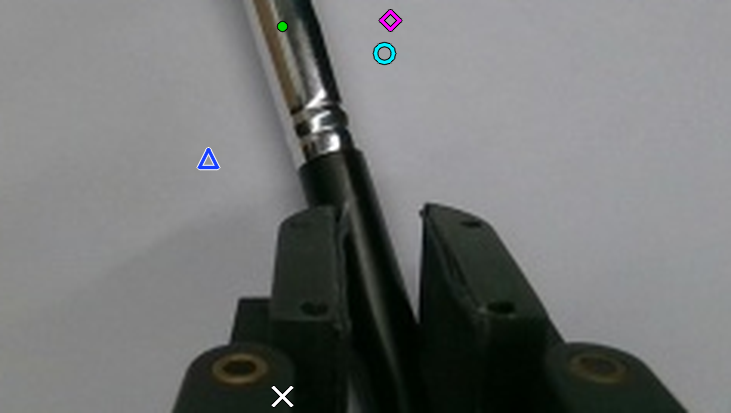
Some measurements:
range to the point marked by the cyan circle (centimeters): 13.5
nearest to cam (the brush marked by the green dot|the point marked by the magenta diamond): brush marked by the green dot
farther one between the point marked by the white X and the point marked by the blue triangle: point marked by the blue triangle
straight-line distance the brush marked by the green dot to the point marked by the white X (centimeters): 7.2
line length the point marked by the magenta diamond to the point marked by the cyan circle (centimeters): 0.8
